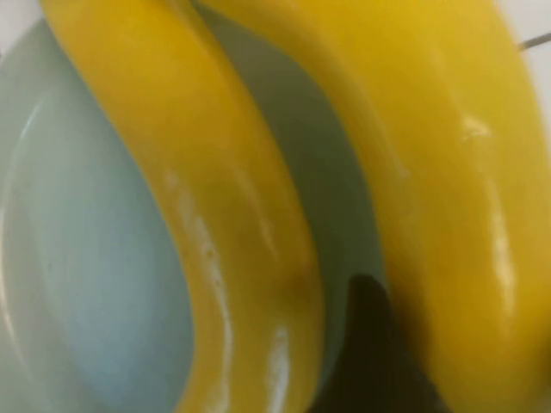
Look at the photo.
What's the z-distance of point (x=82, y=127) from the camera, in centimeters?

Its depth is about 18.1 cm.

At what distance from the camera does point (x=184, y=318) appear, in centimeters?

Estimated at 17.3 cm.

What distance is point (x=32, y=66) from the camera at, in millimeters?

180 mm, roughly.

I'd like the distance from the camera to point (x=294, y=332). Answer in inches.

About 4.9 in from the camera.

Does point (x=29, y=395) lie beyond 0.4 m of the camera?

no

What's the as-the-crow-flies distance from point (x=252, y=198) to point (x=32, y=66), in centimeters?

The distance is about 10.9 cm.

